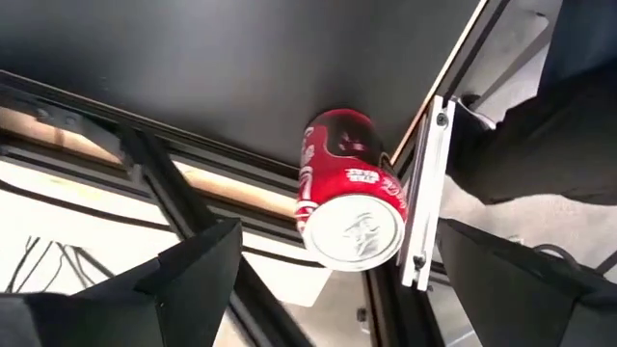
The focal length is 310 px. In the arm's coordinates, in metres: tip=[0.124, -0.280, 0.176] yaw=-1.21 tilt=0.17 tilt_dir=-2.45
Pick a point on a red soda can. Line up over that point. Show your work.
Red soda can: at (352, 200)
Where the gripper would land: (312, 96)
Offset right in the picture ≈ 0.015 m
Offset up in the picture ≈ -0.024 m
Picture right, in the arm's axes = (cos(yaw), sin(yaw)) = (cos(-1.21), sin(-1.21)) = (0.353, -0.936)
Picture up, in the arm's axes = (-sin(yaw), cos(yaw)) = (0.936, 0.353)
Move = offset right × picture right + offset up × picture up = 0.015 × (0.353, -0.936) + (-0.024) × (0.936, 0.353) = (-0.017, -0.023) m
Goal = tip + move = (0.124, -0.280) + (-0.017, -0.023) = (0.107, -0.303) m
Distance to move = √((-0.017)² + (-0.023)²) = 0.029 m
Lined up before the move (within 0.02 m)? 0.029 ≥ 0.02, so no
